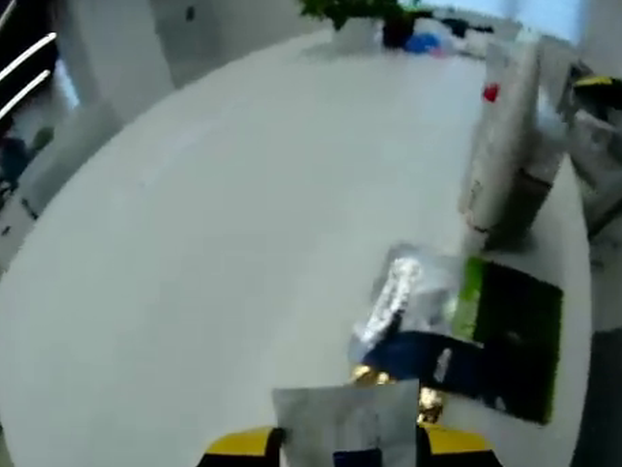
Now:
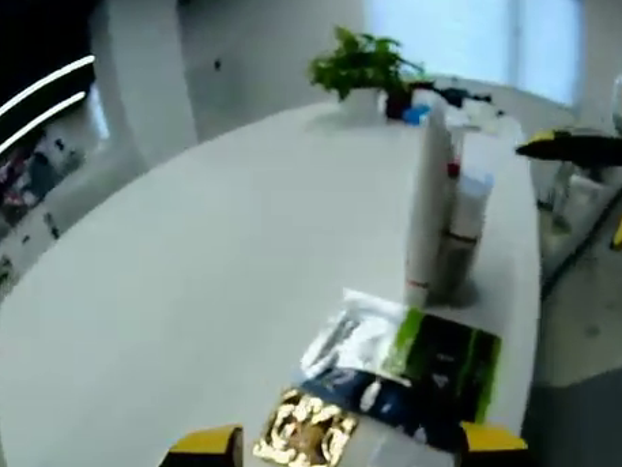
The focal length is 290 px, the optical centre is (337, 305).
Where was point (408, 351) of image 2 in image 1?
[477, 308]
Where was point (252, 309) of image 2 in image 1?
[282, 266]
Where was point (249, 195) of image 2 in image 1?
[250, 133]
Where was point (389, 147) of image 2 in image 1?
[399, 75]
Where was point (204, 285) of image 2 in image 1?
[216, 242]
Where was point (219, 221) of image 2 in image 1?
[220, 165]
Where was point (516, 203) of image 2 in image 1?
hidden
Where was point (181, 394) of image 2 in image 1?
[212, 384]
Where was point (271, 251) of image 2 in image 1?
[291, 192]
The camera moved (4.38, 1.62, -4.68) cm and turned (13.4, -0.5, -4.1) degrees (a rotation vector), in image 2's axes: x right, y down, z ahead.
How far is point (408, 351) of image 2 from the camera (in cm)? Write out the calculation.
In image 1: (477, 308)
Lens distortion: too large to triangulate
Depth ≈ 23.9 cm
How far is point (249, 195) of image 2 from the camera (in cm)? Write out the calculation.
In image 1: (250, 133)
Lens distortion: too large to triangulate
Depth ≈ 49.4 cm
